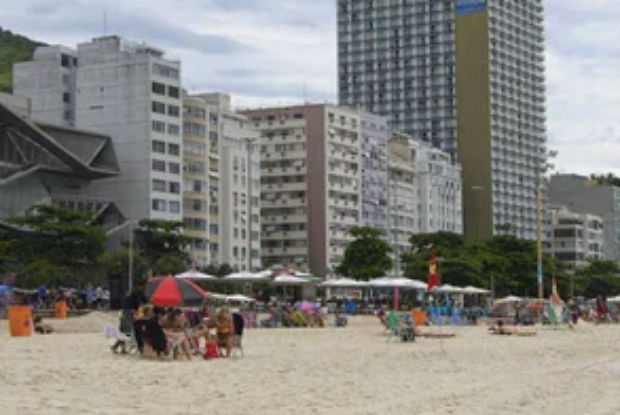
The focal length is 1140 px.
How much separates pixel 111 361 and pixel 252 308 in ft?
118

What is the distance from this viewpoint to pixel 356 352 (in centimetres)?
2990

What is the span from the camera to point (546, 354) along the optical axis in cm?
3047

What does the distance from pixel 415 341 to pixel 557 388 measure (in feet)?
59.4

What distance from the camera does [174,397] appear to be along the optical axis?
1608 cm

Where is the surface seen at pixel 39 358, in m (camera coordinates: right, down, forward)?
(-5.31, 2.98, 23.41)

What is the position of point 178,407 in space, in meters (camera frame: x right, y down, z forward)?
(-1.63, 2.51, 14.71)

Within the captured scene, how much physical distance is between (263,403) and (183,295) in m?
11.8

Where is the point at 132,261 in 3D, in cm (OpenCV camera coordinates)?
(-1133, 345, 7533)

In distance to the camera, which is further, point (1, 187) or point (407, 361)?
point (1, 187)

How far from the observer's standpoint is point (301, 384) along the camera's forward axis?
1886 centimetres

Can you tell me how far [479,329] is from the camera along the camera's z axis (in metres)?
52.0

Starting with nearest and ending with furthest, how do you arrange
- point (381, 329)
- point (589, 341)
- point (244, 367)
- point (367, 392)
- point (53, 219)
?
point (367, 392) → point (244, 367) → point (589, 341) → point (381, 329) → point (53, 219)

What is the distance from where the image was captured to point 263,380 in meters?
19.6

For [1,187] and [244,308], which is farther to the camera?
[1,187]

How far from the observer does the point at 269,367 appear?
22.9 m

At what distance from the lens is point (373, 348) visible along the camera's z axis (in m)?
32.3

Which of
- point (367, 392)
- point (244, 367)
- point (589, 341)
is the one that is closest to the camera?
point (367, 392)

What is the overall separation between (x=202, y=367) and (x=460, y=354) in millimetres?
9610

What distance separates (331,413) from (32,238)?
62.0 metres

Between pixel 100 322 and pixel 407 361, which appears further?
pixel 100 322

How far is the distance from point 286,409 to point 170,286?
40.1ft

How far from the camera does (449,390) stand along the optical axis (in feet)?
59.6
